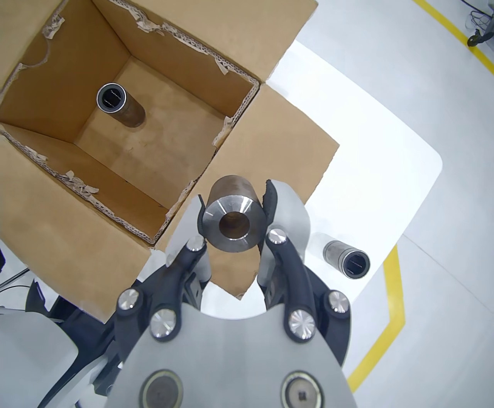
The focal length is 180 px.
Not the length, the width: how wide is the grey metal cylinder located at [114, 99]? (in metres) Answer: To grasp the grey metal cylinder located at [114, 99], the gripper must open about 0.048 m.
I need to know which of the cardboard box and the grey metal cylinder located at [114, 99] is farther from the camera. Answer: Between the grey metal cylinder located at [114, 99] and the cardboard box, the one that lies farther from the camera is the grey metal cylinder.
